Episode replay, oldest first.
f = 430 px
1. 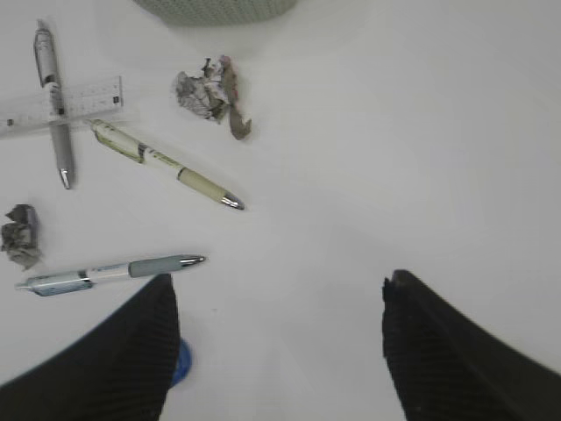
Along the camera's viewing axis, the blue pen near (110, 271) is 0.319 m out.
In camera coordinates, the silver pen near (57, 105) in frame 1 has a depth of 0.343 m.
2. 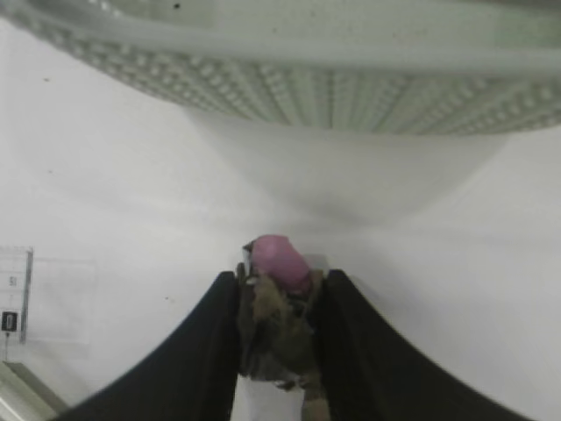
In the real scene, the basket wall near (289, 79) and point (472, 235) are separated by 0.082 m, point to point.
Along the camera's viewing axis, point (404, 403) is 0.062 m out.
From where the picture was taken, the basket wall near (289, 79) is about 0.068 m away.
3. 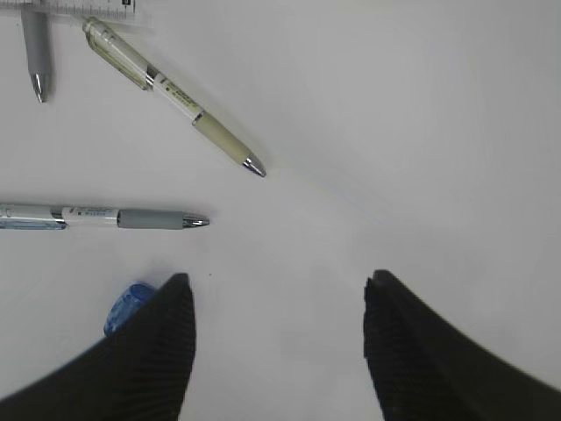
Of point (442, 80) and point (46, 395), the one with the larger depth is point (442, 80).
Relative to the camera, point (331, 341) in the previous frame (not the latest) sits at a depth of 0.099 m.
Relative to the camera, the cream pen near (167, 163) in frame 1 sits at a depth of 0.325 m.
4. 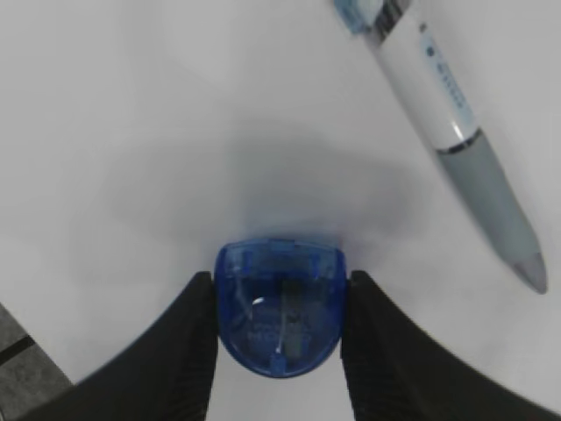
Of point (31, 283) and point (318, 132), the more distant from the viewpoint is point (31, 283).
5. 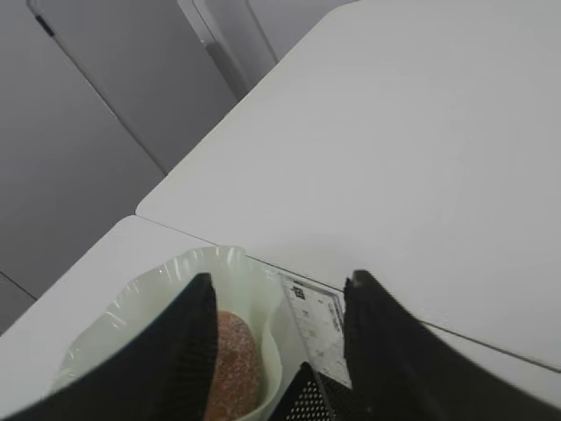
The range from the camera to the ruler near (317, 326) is 0.165 m.
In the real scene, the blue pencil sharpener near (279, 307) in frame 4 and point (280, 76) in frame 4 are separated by 0.061 m, point to point.
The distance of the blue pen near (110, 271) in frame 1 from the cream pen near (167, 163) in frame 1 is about 0.090 m.
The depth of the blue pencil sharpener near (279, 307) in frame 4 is 0.116 m.
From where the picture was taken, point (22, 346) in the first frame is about 0.332 m away.
